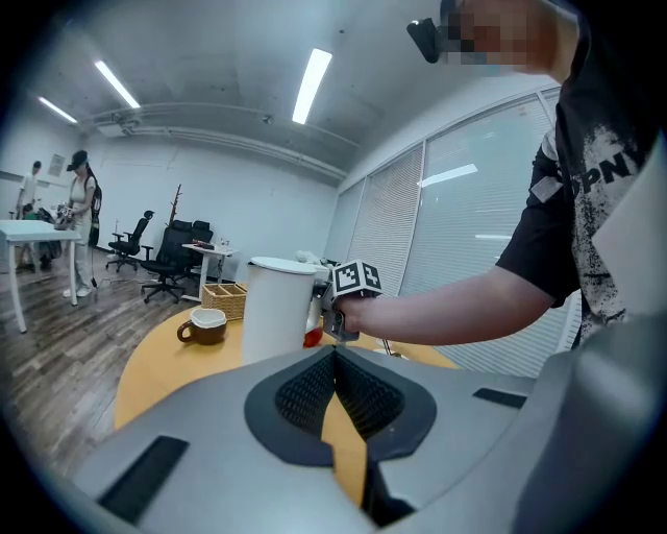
**Find the distance between the kettle at column 278, row 307 and the camera. A rough figure will do.**
About 0.3 metres.

**Distance, the spot at column 436, row 197 to the kettle at column 278, row 307? A rough figure will do.**
Just about 1.4 metres.

**What's the depth of the spot at column 337, row 198 in this frame? A rough figure will do.**
It's 3.3 metres away.

